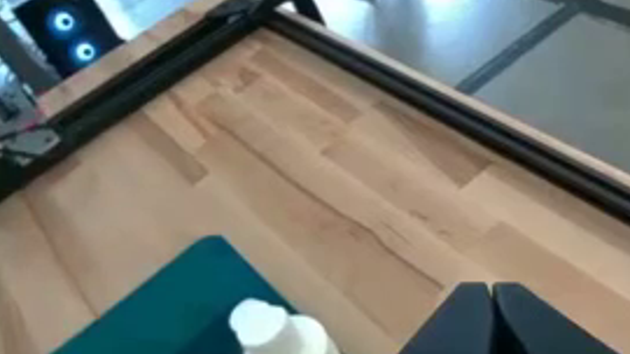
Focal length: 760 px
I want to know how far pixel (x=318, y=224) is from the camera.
26.8 inches

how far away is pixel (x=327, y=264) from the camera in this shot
25.1 inches

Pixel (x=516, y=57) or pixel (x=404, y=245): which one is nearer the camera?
Pixel (x=404, y=245)

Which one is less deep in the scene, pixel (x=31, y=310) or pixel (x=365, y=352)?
Pixel (x=365, y=352)

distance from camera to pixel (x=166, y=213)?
30.8 inches

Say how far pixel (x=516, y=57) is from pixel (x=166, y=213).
63.5 inches

